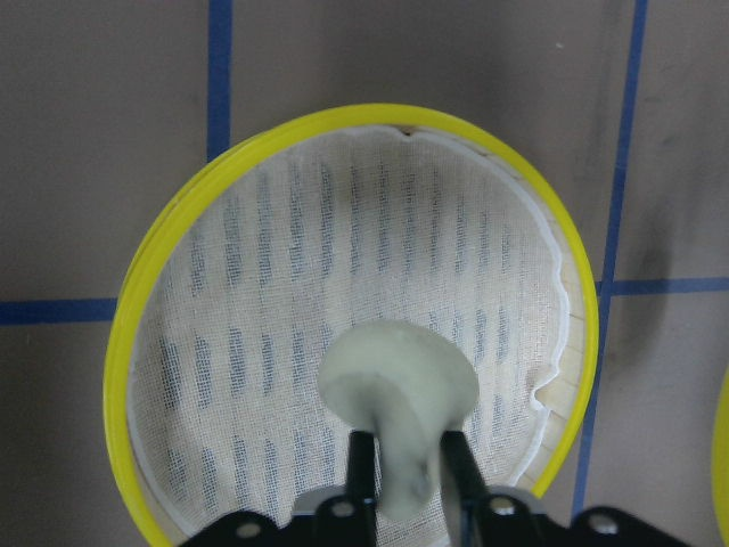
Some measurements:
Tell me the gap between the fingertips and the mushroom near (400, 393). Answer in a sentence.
The distance from the fingertips to the mushroom near (400, 393) is 0.022 meters.
